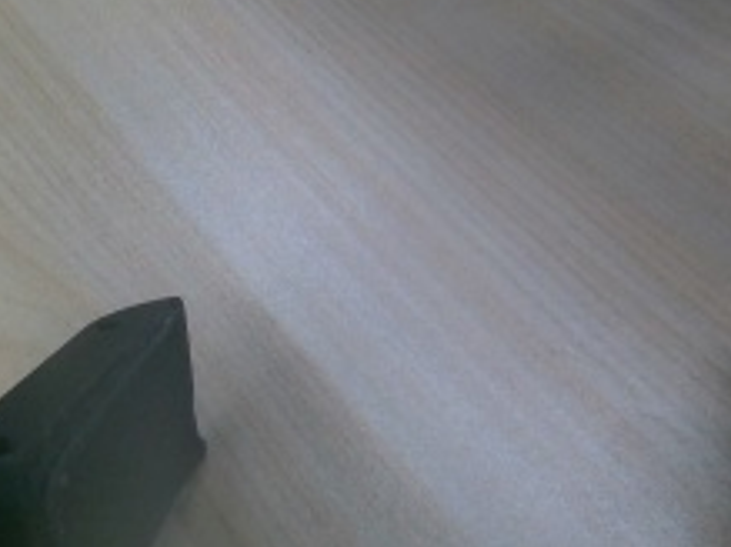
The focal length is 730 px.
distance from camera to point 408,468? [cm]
Estimated at 9.9 centimetres.

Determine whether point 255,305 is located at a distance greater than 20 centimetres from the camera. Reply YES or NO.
NO.

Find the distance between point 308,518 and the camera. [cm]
9.7 centimetres from the camera.

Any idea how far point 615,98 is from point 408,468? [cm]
Approximately 7.7 centimetres.

